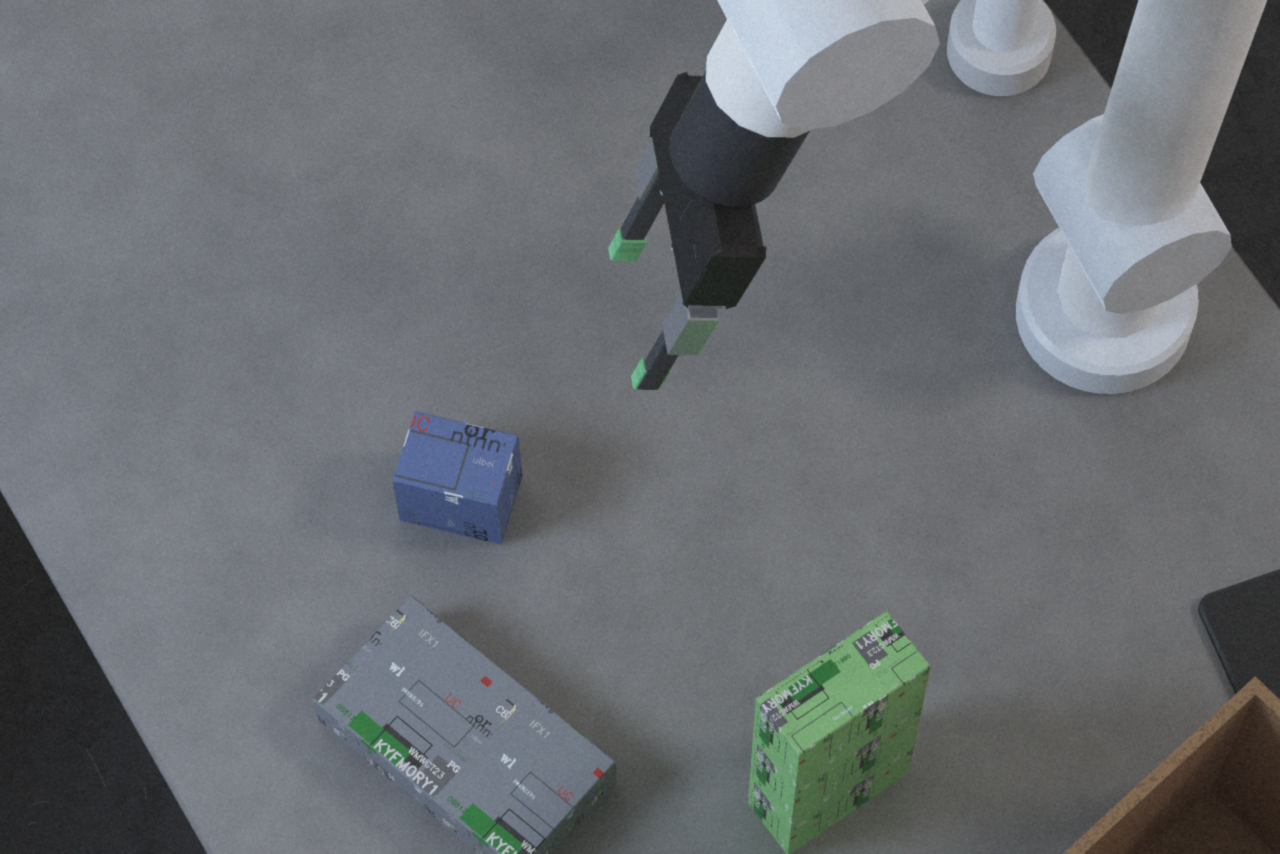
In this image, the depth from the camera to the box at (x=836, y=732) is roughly 6.0 feet.
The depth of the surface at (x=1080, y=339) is 6.8 feet.
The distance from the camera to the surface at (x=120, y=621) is 6.7 feet.
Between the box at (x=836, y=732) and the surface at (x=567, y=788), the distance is 0.7 feet.
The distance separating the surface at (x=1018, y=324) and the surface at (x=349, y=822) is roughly 1.7 feet.
